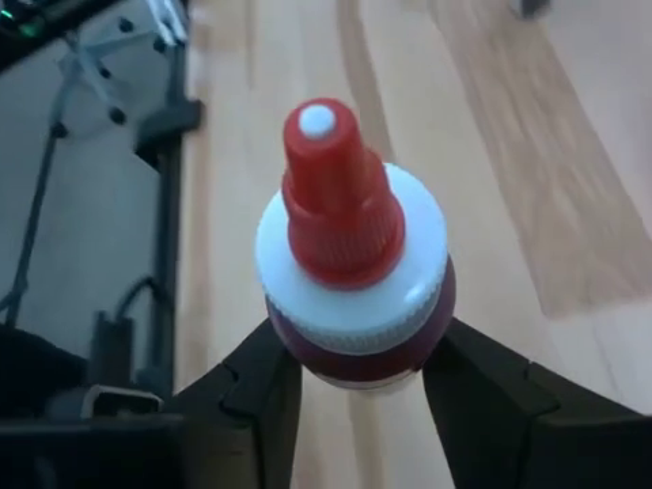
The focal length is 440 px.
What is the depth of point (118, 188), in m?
1.768
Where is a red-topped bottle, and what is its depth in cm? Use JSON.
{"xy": [349, 258], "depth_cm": 6.2}
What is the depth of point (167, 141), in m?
0.324
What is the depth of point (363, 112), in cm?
25.7
